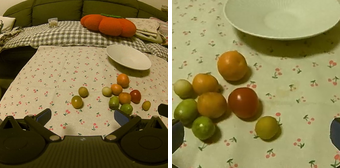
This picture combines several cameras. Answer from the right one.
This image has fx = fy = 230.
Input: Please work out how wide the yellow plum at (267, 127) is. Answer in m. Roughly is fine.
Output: Approximately 0.03 meters
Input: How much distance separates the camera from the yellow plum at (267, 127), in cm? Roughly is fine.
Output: Approximately 24 centimeters
